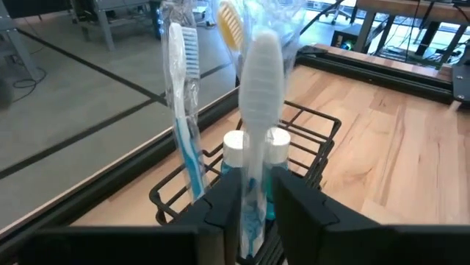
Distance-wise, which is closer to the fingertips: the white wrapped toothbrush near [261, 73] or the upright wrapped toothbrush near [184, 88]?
the white wrapped toothbrush
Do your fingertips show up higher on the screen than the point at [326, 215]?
yes
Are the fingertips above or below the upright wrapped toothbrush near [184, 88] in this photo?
below
